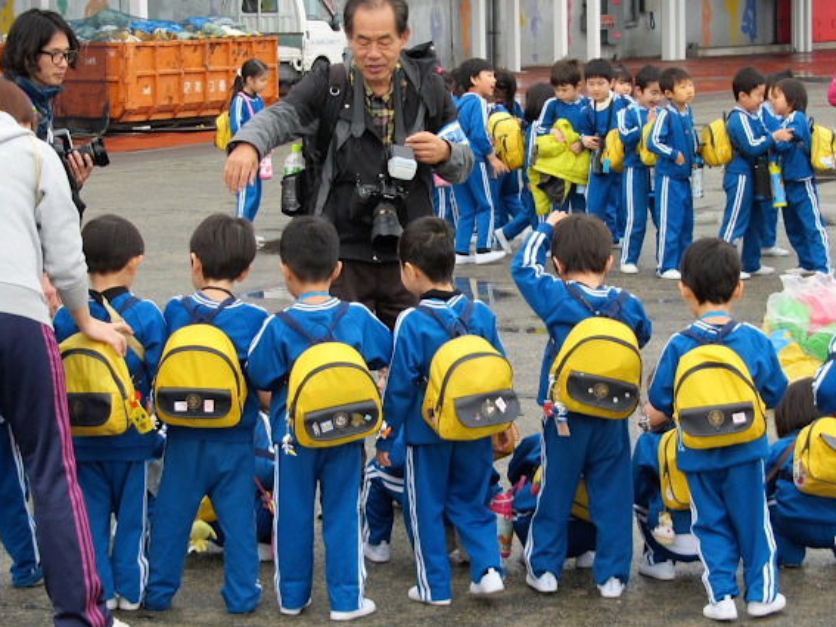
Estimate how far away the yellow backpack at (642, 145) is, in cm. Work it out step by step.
Edge pixels: (650, 114), (651, 167)
Real size ~ 38.3 cm
Apparent size = sqrt((651 - 650)**2 + (167 - 114)**2) = 53 px
Focal length ~ 1670 px
Depth = focal length * real size / apparent size = 1670 * 38.3 / 53 = 1206.8 cm
